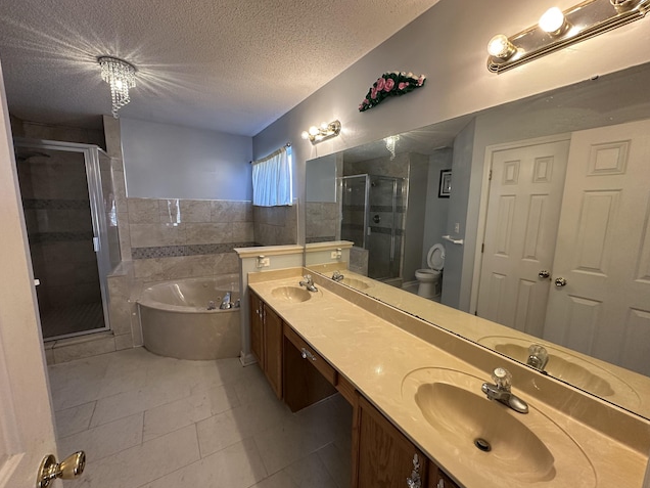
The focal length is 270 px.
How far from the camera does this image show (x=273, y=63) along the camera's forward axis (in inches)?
73.8

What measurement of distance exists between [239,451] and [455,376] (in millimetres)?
1378

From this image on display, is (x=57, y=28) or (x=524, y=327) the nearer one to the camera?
(x=524, y=327)

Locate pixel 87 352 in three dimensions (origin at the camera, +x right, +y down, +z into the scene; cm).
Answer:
(-229, 105, 255)

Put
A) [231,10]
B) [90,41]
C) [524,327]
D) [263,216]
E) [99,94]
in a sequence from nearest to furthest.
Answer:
1. [524,327]
2. [231,10]
3. [90,41]
4. [99,94]
5. [263,216]

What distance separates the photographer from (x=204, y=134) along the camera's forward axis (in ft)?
11.4

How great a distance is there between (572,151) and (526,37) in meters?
0.46

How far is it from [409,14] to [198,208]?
311cm

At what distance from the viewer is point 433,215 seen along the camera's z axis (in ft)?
4.75

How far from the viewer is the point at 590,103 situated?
88 centimetres

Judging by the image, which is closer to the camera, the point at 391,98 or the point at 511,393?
the point at 511,393

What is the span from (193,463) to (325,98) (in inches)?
104

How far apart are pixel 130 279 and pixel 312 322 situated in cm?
246

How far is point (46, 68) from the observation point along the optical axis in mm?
1927

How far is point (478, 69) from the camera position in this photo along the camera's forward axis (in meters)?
1.15

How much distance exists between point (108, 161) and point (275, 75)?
2282 mm

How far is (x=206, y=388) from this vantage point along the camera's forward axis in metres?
2.17

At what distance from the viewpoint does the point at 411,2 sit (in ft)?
4.30

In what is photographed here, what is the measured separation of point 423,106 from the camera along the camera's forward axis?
4.58ft

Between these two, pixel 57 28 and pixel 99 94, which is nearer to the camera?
pixel 57 28

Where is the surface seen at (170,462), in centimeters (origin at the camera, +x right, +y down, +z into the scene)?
(-90, 127, 153)

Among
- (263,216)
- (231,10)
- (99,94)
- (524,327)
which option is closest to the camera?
(524,327)

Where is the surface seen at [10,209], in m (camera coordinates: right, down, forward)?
(-0.56, -0.06, 0.48)
